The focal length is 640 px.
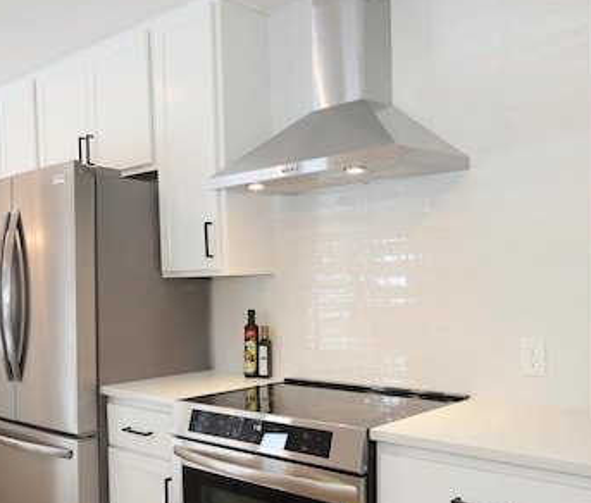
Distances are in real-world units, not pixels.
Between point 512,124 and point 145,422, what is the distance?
5.67ft

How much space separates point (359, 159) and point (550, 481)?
1077 millimetres

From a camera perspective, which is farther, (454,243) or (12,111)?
(12,111)

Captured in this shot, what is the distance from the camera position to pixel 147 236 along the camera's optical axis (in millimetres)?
2920

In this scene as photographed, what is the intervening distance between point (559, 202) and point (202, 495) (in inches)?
59.9

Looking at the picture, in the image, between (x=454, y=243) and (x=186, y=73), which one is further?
(x=186, y=73)

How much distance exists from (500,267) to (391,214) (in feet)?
1.65

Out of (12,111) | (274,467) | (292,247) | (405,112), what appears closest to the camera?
(274,467)

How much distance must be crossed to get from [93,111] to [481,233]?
2054mm

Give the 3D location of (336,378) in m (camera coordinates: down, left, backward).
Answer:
(0.52, -0.17, -2.59)

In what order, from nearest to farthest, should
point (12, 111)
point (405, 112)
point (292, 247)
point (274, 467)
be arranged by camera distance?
point (274, 467) → point (405, 112) → point (292, 247) → point (12, 111)

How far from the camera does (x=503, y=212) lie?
207 cm

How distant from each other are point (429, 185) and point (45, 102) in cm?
228

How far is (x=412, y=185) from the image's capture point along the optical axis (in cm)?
235

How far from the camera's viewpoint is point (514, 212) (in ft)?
6.70

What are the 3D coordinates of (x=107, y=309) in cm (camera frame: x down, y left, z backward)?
(24, 75, -276)

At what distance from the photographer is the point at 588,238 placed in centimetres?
185

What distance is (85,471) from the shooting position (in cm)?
268

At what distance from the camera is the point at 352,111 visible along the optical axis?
88.8 inches

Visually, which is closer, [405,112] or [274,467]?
[274,467]

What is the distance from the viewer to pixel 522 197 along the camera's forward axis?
2.02m

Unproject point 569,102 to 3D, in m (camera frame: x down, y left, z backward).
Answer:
(-0.46, -0.84, -1.91)

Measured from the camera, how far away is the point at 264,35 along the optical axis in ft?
9.53
